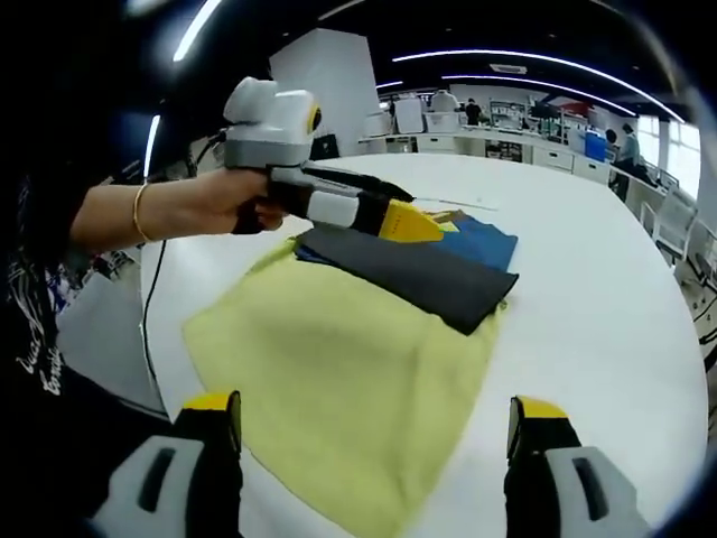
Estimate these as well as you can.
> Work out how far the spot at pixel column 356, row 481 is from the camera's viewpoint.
Roughly 11.8 cm
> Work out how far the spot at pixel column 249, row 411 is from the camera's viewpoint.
Roughly 16.8 cm
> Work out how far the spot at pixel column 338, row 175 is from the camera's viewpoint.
Roughly 18.9 cm
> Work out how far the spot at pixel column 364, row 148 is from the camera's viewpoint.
Roughly 266.7 cm
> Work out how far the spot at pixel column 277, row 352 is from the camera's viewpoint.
Roughly 21.8 cm
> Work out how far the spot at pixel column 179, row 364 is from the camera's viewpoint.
Roughly 21.7 cm
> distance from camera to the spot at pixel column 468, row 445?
Roughly 12.4 cm
